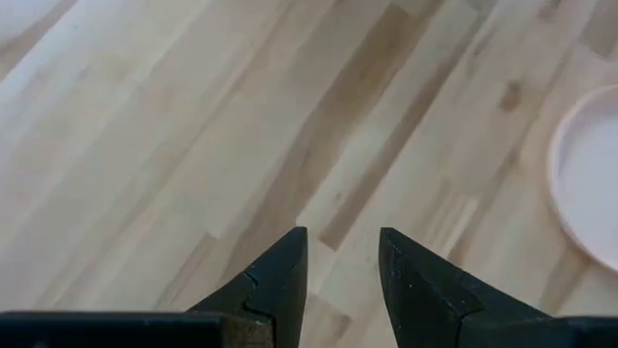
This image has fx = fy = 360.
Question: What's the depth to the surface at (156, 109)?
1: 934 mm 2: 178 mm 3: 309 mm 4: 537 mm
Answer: 3: 309 mm

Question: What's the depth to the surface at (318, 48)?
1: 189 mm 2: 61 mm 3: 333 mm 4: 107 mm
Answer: 3: 333 mm

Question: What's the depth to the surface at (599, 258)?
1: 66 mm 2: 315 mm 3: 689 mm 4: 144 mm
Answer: 2: 315 mm

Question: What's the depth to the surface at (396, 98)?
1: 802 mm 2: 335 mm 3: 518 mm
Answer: 2: 335 mm

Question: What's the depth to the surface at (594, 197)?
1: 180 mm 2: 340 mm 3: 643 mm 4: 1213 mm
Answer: 2: 340 mm

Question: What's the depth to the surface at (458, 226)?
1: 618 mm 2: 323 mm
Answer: 2: 323 mm

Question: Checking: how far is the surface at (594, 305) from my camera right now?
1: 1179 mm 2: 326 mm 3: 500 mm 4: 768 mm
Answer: 2: 326 mm

